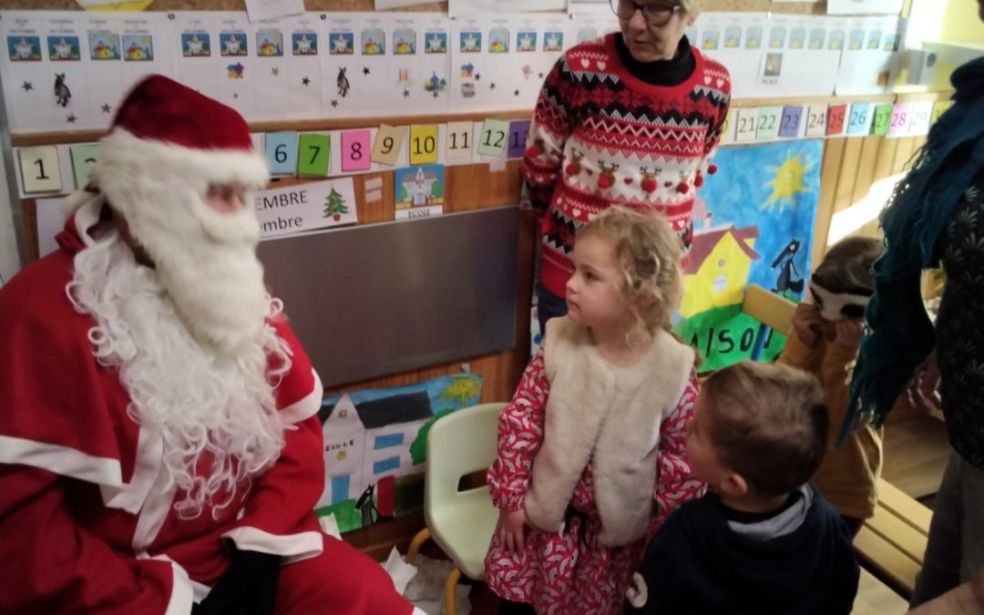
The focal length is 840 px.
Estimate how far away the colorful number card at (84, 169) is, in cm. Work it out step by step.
Opposite edges: (74, 144), (78, 189)
Physical size: about 7.9 cm
Size in the image = sqrt((78 - 74)^2 + (189 - 144)^2) = 45 px
Depth = focal length * physical size / size in the image = 840 * 7.9 / 45 = 147.5 cm
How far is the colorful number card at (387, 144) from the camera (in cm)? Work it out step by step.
Opposite edges: (392, 126), (382, 168)
Physical size: about 9.0 cm
Size in the image = sqrt((392 - 382)^2 + (168 - 126)^2) = 43 px
Depth = focal length * physical size / size in the image = 840 * 9.0 / 43 = 175.8 cm
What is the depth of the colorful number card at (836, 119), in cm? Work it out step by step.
Opposite edges: (838, 103), (833, 135)
Physical size: about 9.0 cm
Size in the image = sqrt((838 - 833)^2 + (135 - 103)^2) = 32 px
Depth = focal length * physical size / size in the image = 840 * 9.0 / 32 = 236.2 cm
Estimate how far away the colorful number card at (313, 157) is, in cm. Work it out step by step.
Opposite edges: (313, 132), (313, 176)
Physical size: about 8.8 cm
Size in the image = 176 - 132 = 44 px
Depth = focal length * physical size / size in the image = 840 * 8.8 / 44 = 168.0 cm
